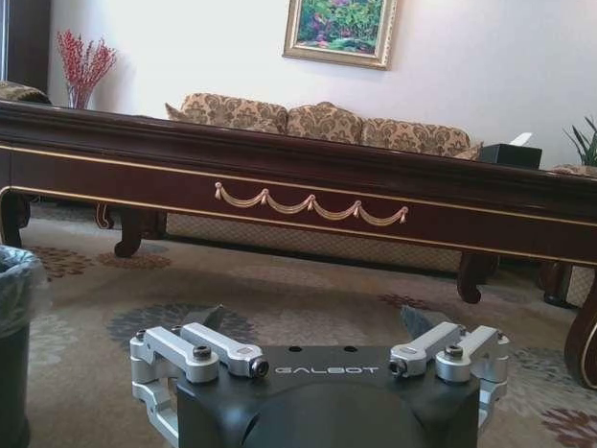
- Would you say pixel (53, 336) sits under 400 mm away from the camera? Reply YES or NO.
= NO
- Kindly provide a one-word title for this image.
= Lounge
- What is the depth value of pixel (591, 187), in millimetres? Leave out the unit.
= 842
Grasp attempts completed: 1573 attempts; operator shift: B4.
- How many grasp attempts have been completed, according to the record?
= A total of 1573 grasp attempts have been completed.
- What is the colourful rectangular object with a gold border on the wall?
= A framed painting.
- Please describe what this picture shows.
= The picture shows a robotic gripper in front of a dark wooden table with gold trim, with a patterned sofa, a framed painting and a patterned carpet in the room beyond.
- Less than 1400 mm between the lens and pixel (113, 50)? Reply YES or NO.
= NO
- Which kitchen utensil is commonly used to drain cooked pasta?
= A colander.
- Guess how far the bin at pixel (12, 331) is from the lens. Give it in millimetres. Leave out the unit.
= 427
